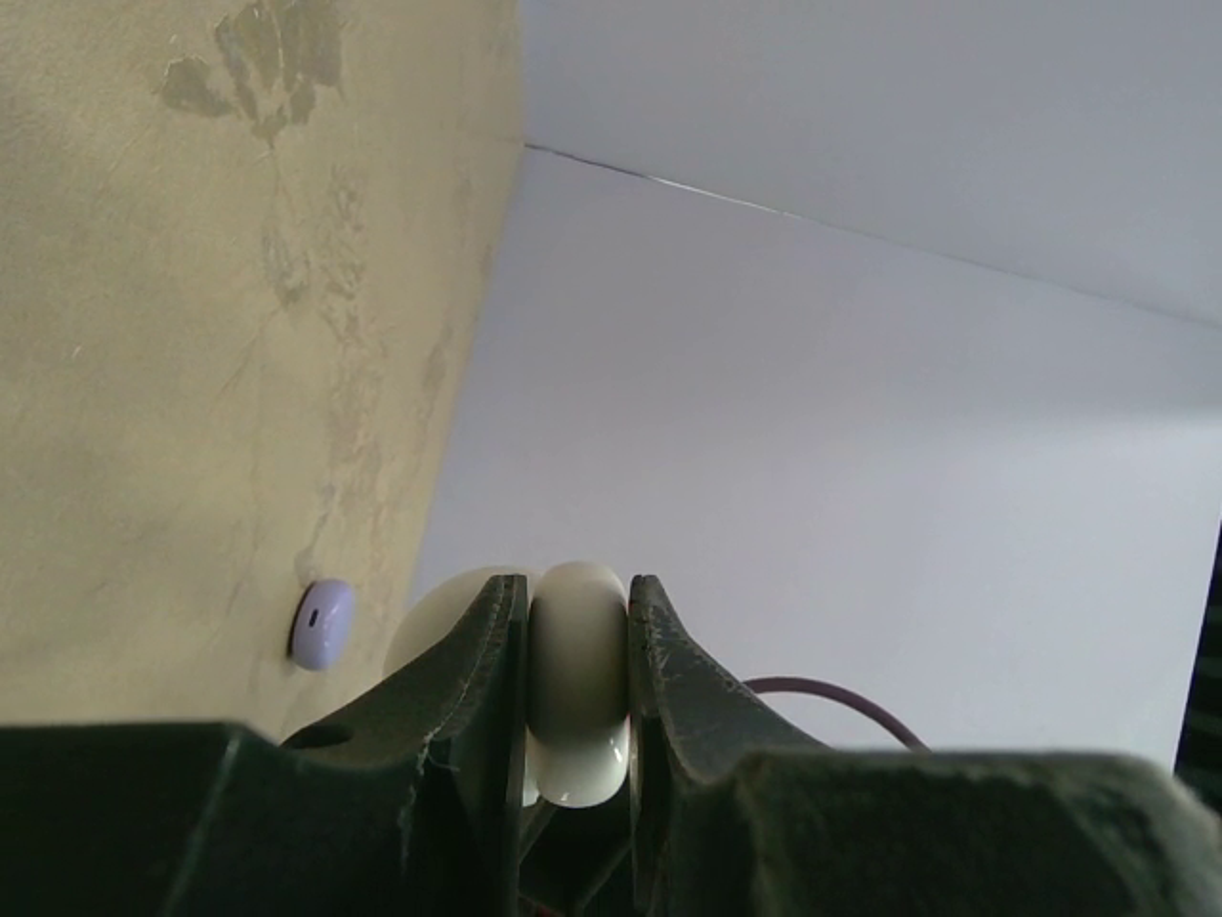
how long the lilac earbud at (325, 612) is?
A: 12 mm B: 6 mm C: 24 mm D: 48 mm
D
depth of the lilac earbud at (325, 612)
A: 1006 mm B: 623 mm C: 386 mm D: 1623 mm
C
